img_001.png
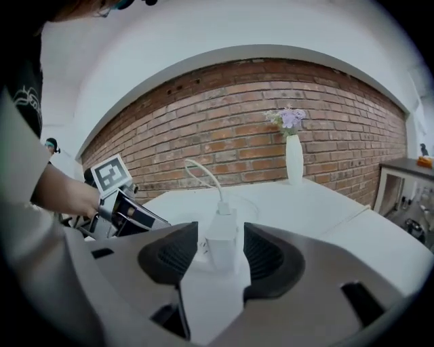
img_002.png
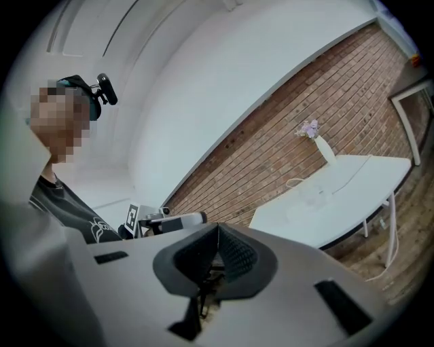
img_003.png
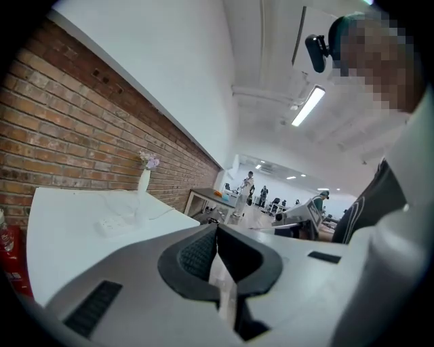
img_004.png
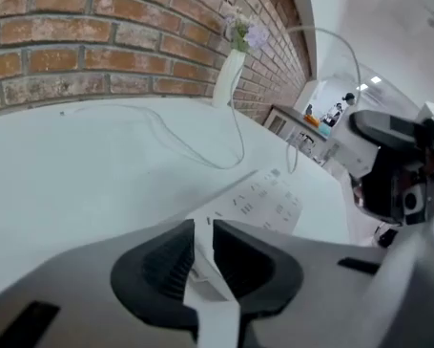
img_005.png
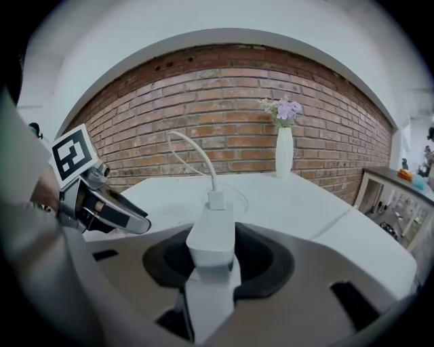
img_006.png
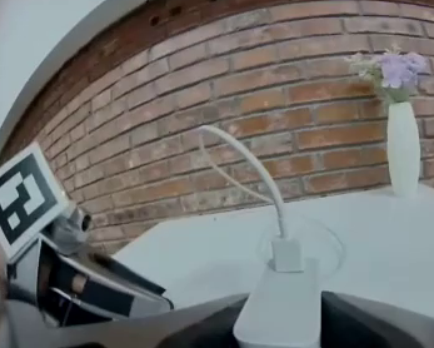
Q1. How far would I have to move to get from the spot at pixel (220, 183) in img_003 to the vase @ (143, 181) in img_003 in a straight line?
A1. 112.6 in.

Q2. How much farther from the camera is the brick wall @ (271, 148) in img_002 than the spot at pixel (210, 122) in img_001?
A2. 10.1 in.

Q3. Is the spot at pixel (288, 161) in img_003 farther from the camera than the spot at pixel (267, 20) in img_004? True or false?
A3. True.

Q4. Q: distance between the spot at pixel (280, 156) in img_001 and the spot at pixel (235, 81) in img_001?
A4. 18.9 in.

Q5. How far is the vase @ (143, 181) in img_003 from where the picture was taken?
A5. 27.6 in.

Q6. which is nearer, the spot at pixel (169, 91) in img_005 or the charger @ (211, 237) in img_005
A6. The charger @ (211, 237) in img_005.

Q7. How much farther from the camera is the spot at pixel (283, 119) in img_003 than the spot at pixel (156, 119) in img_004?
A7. 76.9 in.

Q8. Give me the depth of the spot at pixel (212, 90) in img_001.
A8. 18.9 in.

